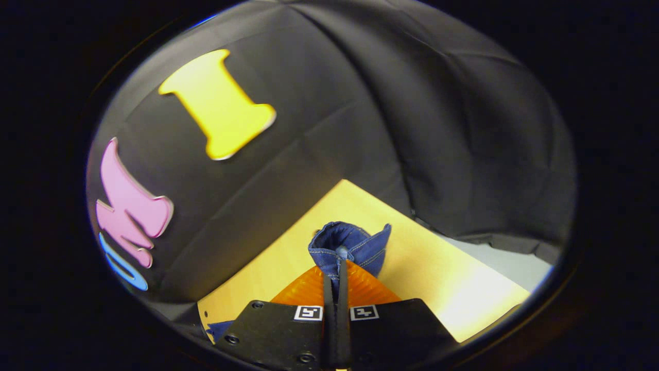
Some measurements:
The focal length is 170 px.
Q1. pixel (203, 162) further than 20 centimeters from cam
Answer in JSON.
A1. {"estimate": true}

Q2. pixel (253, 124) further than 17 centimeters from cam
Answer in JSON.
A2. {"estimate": true}

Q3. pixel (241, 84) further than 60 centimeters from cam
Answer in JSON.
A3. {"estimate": false}

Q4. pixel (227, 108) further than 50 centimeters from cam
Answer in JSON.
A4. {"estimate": false}

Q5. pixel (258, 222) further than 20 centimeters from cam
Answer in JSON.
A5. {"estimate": true}

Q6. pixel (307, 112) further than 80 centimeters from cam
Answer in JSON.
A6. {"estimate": false}

